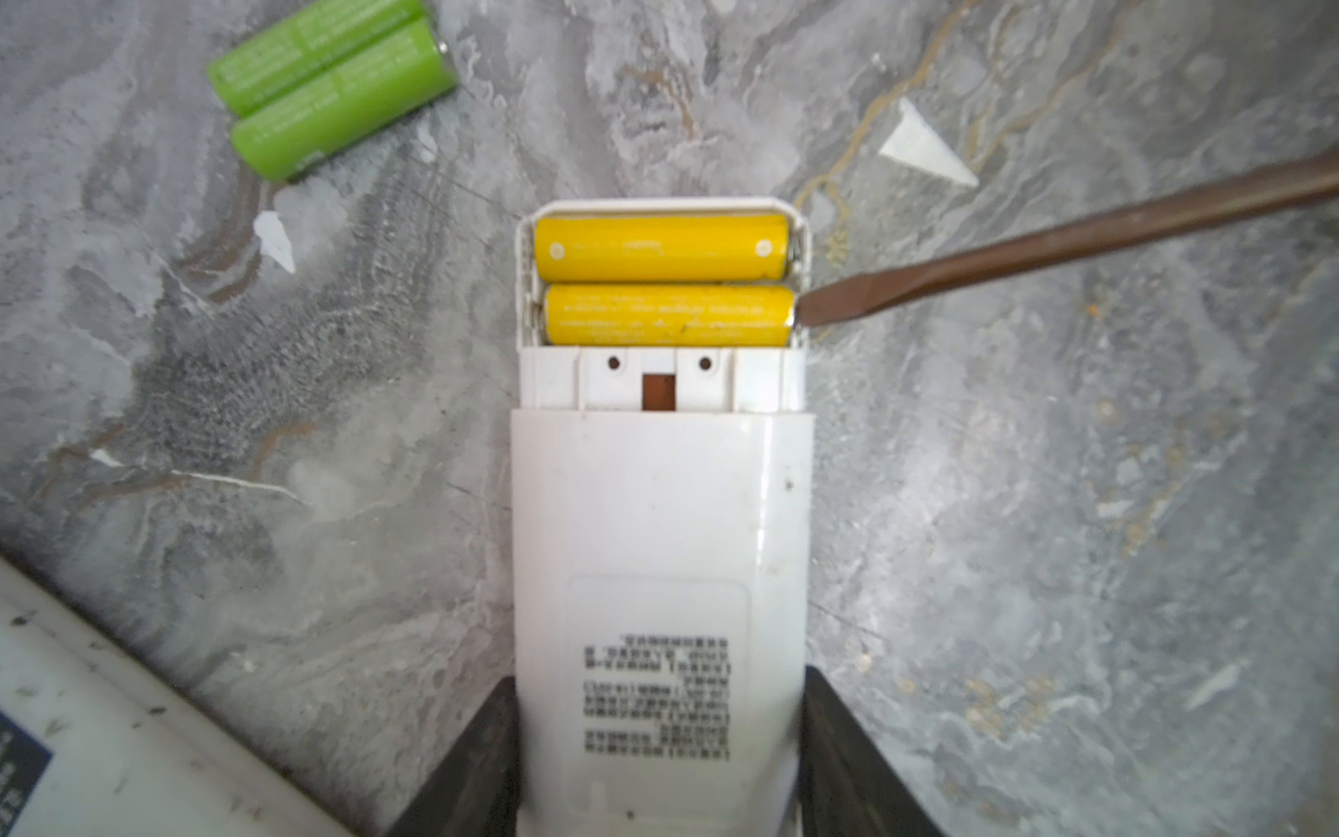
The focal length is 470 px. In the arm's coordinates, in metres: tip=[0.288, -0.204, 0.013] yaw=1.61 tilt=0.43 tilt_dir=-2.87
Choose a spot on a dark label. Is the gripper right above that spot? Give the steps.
Dark label: at (657, 681)
Spot straight below the gripper: (650, 703)
Offset right in the image ≈ 0.002 m
Offset up in the image ≈ 0.012 m
Image right, in the arm's axes = (cos(yaw), sin(yaw)) = (cos(1.61), sin(1.61)) = (-0.039, 0.999)
Image up, in the arm's axes = (-sin(yaw), cos(yaw)) = (-0.999, -0.039)
Move = offset right × image right + offset up × image up = 0.002 × (-0.039, 0.999) + 0.012 × (-0.999, -0.039) = (-0.012, 0.002) m
Target = tip + move = (0.288, -0.204) + (-0.012, 0.002) = (0.276, -0.202) m
Length of the move = √((-0.012)² + 0.002²) = 0.012 m
Lined up (within 0.02 m)? 0.012 < 0.02, so yes
